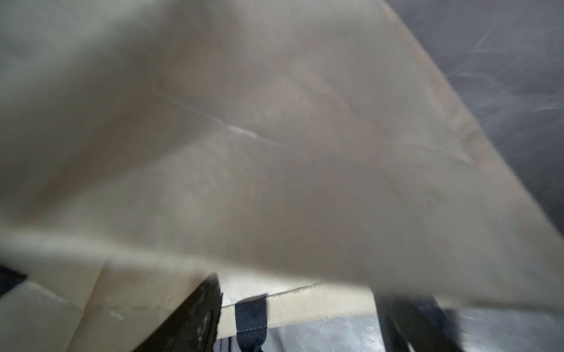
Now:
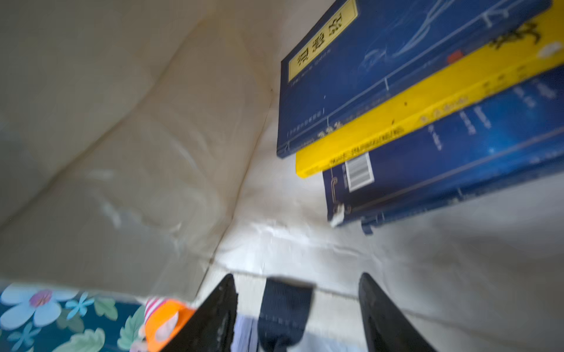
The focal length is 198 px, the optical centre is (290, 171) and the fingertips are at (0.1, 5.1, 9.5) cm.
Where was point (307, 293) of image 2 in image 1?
[262, 301]
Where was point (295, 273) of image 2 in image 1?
[253, 293]
